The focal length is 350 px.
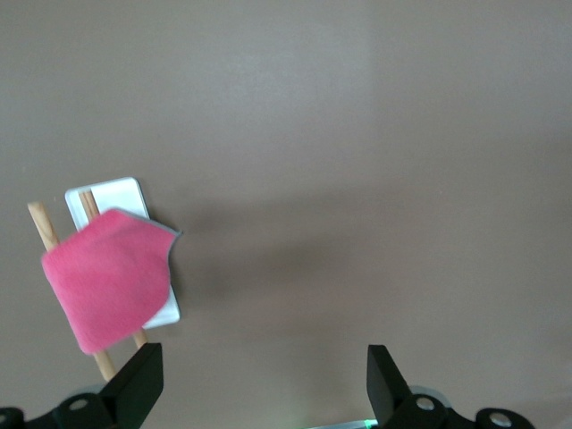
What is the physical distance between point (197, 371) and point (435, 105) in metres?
0.579

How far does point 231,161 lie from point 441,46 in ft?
1.132

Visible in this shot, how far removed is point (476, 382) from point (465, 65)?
0.560 m

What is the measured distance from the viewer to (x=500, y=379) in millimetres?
650

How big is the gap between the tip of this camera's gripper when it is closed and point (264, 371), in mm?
489

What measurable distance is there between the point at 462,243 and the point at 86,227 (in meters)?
0.556

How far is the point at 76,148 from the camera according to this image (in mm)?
491

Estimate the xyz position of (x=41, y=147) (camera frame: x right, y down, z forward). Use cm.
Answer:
(-35.1, -10.1, 48.7)

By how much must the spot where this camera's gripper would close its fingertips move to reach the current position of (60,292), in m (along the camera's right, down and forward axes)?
(-0.261, 0.026, 0.243)

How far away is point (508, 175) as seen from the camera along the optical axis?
21.59 inches

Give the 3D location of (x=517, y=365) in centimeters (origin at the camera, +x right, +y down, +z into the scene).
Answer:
(42.8, 27.5, 64.4)

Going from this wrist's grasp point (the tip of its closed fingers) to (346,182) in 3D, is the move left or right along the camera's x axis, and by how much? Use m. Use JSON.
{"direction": "right", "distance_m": 0.099}

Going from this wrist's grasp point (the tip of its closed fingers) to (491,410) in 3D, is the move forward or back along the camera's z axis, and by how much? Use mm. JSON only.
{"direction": "back", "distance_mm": 65}

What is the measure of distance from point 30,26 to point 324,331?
61.4 cm

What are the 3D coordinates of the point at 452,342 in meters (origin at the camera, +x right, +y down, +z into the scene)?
(0.296, 0.224, 0.620)

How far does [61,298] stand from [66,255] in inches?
2.21

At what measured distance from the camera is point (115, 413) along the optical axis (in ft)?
0.365

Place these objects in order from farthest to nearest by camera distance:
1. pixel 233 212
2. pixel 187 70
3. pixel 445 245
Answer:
pixel 445 245, pixel 233 212, pixel 187 70

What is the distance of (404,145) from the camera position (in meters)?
0.524

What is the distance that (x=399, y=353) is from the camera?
61.8cm

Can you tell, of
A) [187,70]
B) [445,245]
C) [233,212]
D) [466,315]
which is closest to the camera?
[187,70]

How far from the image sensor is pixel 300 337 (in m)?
0.594

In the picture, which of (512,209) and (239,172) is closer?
(239,172)

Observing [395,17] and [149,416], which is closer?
[395,17]

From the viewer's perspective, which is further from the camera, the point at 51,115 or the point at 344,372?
the point at 344,372

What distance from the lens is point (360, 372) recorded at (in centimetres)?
62.2

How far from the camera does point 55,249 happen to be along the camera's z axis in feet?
1.298
